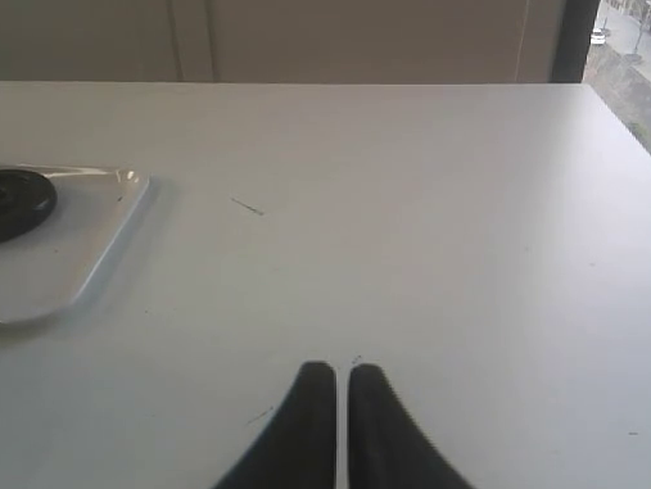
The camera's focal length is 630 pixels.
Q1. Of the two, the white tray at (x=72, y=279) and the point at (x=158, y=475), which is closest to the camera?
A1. Between the white tray at (x=72, y=279) and the point at (x=158, y=475), the lens is nearest to the point at (x=158, y=475).

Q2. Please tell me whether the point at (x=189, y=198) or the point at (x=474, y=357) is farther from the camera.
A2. Looking at the point at (x=189, y=198) and the point at (x=474, y=357), the one further back is the point at (x=189, y=198).

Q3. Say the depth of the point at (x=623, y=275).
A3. The image puts the point at (x=623, y=275) at a depth of 0.400 meters.

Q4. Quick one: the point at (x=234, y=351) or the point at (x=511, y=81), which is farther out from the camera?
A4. Between the point at (x=511, y=81) and the point at (x=234, y=351), the more distant from the lens is the point at (x=511, y=81).

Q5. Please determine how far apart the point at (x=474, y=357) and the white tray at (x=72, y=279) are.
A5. The estimated distance from the white tray at (x=72, y=279) to the point at (x=474, y=357) is 0.258 meters.

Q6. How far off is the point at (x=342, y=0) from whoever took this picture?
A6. The camera is separated from the point at (x=342, y=0) by 0.726 meters.

